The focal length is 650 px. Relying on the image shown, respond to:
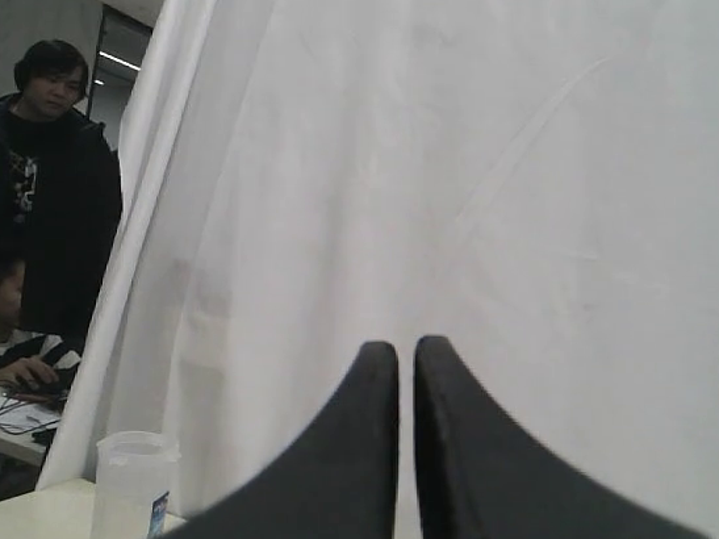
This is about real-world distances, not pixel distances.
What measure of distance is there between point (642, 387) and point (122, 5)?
16.578 ft

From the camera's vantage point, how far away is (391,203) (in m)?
0.847

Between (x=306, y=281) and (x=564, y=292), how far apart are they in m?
0.345

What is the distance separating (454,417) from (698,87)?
0.742 metres

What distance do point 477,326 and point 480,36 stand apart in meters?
0.367

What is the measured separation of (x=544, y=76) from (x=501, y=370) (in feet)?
1.172

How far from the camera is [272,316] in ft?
3.021

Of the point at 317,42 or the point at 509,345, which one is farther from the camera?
the point at 317,42

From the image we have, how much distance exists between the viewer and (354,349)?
859mm

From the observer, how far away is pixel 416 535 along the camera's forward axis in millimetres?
815

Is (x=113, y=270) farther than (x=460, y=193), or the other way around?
(x=113, y=270)

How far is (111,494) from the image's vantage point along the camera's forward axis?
713mm

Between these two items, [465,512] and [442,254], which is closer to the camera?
[465,512]

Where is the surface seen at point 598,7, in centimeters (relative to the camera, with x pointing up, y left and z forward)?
(31.2, -28.5, 75.3)

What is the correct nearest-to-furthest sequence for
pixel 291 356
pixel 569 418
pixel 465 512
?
pixel 465 512 → pixel 569 418 → pixel 291 356

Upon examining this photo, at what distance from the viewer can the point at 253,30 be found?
0.965 m

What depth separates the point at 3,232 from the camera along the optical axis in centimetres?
179.8

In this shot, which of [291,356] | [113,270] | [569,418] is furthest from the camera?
[113,270]

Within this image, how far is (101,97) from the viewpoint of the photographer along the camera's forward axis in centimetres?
496.9

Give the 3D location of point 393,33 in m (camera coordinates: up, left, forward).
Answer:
(0.317, -0.046, 0.855)

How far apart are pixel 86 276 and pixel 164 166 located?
75.3cm

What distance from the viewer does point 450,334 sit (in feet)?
2.619

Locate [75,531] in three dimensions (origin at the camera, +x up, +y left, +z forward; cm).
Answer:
(-34.5, 37.4, 89.6)
